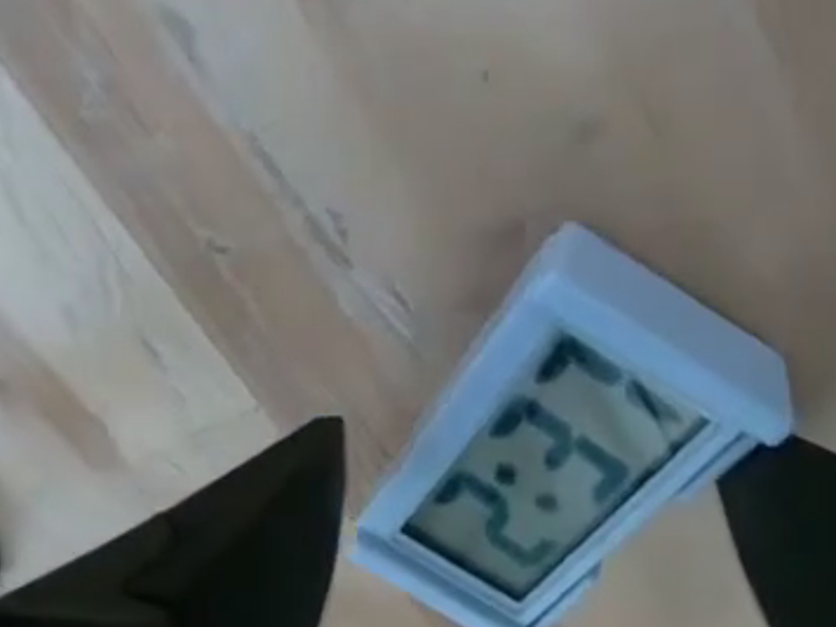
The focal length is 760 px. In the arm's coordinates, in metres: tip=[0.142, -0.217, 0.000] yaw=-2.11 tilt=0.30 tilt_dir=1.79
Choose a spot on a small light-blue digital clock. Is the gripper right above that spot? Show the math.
Small light-blue digital clock: at (574, 437)
Where the gripper would land: (527, 442)
Error right in the picture ≈ 0.007 m
Error up in the picture ≈ 0.011 m
Picture right, in the arm's axes = (cos(yaw), sin(yaw)) = (cos(-2.11), sin(-2.11)) = (-0.513, -0.858)
Picture up, in the arm's axes = (-sin(yaw), cos(yaw)) = (0.858, -0.513)
Move = error right × picture right + error up × picture up = 0.007 × (-0.513, -0.858) + 0.011 × (0.858, -0.513) = (0.006, -0.012) m
Goal = tip + move = (0.142, -0.217) + (0.006, -0.012) = (0.148, -0.229) m
Length of the move = √(0.006² + (-0.012)²) = 0.013 m
Lined up (within 0.02 m)? 0.013 < 0.02, so yes
